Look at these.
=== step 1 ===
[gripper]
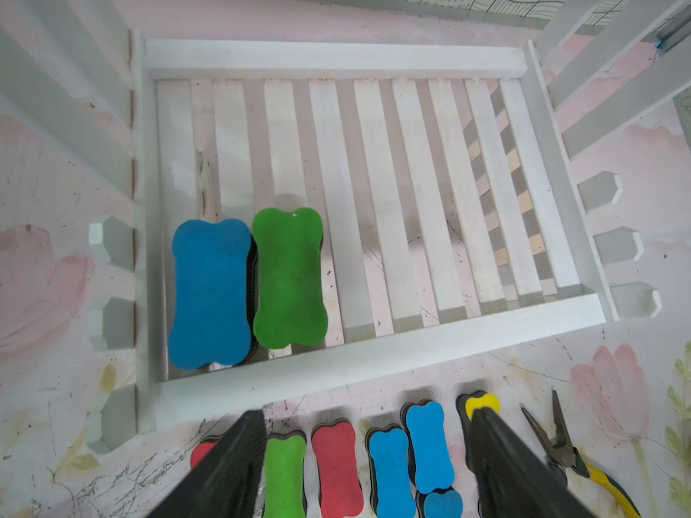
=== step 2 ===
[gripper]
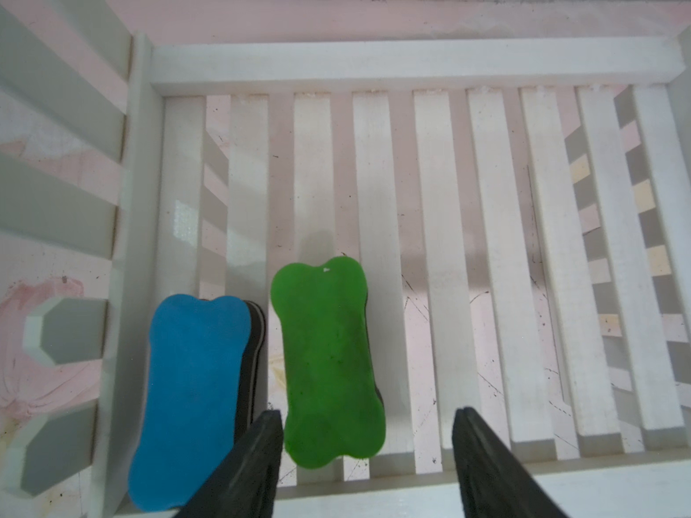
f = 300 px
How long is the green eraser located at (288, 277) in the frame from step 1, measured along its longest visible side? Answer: Roughly 2.6 in
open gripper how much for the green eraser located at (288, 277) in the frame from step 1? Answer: Roughly 1.3 in
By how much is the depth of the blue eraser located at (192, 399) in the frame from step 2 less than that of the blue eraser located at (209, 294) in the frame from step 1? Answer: 1.6 in
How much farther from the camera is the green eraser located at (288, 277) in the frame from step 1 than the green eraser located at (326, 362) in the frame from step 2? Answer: 1.8 in
